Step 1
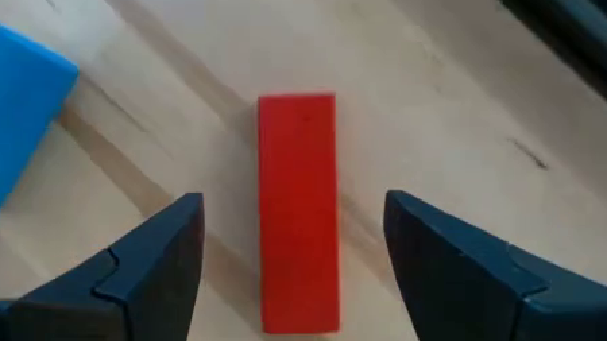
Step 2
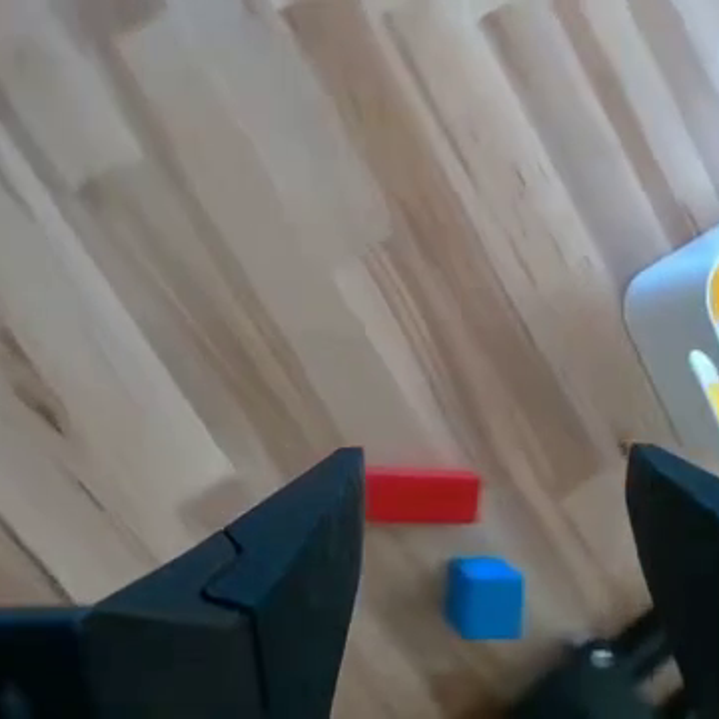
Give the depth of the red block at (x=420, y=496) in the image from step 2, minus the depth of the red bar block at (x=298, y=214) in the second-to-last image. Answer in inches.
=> 7.2 inches.
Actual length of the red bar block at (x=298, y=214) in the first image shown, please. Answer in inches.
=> 3.0 inches.
